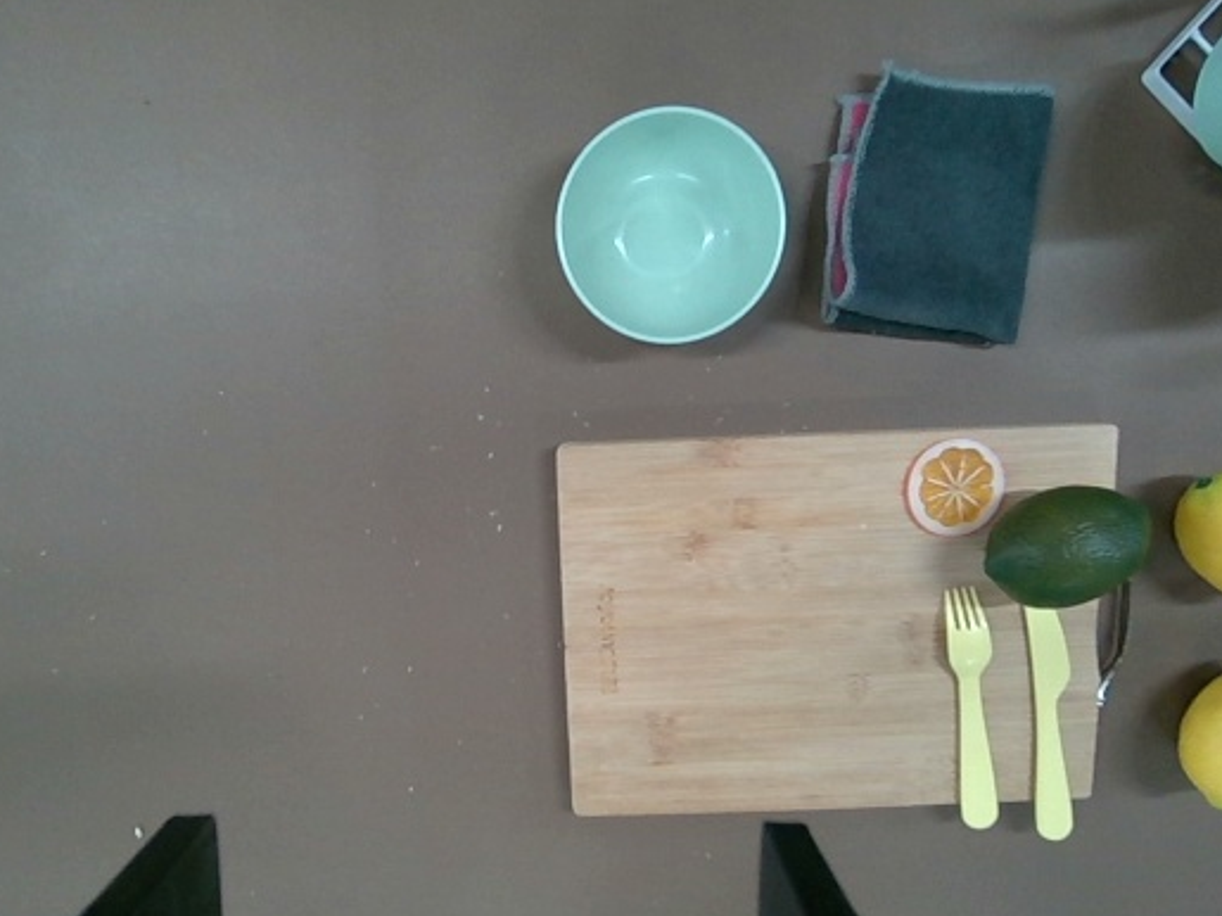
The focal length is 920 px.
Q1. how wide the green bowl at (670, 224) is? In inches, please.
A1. Around 4.7 inches.

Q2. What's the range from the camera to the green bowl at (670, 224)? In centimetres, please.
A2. Around 51.7 centimetres.

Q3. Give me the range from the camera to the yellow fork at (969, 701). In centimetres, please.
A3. Around 56.1 centimetres.

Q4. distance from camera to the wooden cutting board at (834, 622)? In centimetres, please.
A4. Around 55.8 centimetres.

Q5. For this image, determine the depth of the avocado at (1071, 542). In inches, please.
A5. Around 19.1 inches.

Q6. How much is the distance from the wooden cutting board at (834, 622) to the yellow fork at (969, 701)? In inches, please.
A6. Around 3.9 inches.

